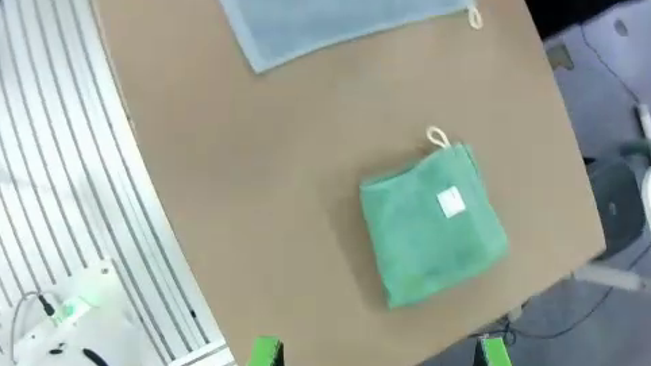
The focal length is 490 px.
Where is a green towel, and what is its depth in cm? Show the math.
Location: (436, 232)
Edges: (406, 170), (453, 284)
Apparent size = √((453 - 406)² + (284 - 170)²) = 123 px
Actual size ≈ 16.0 cm
Depth = focal length · actual size / apparent size = 490 · 16.0 / 123 = 63.7 cm
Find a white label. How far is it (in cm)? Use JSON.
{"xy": [451, 201], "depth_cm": 64.1}
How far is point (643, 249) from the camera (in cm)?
193.3
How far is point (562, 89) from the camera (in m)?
1.817
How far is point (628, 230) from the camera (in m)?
1.429
